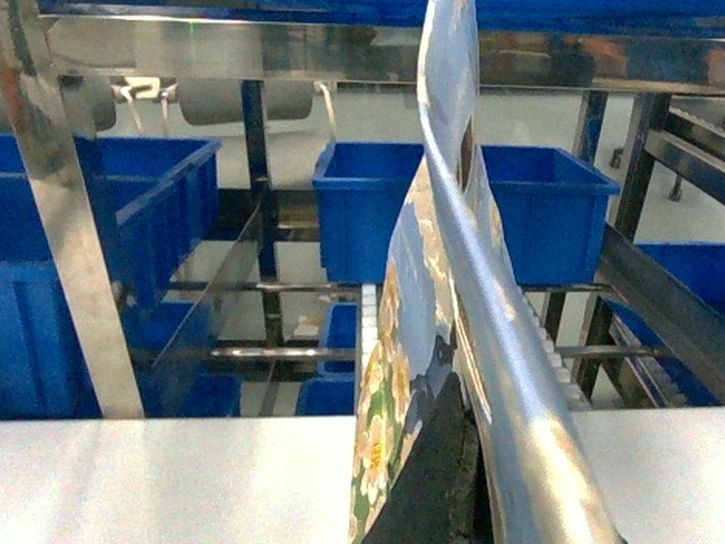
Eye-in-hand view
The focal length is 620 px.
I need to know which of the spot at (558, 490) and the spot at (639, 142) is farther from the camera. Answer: the spot at (639, 142)
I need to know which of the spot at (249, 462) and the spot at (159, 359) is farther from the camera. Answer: the spot at (159, 359)
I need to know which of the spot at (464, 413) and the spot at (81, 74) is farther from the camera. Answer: the spot at (81, 74)
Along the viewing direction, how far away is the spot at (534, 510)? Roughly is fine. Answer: roughly 0.07m
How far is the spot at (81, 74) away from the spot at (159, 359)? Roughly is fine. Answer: roughly 0.31m
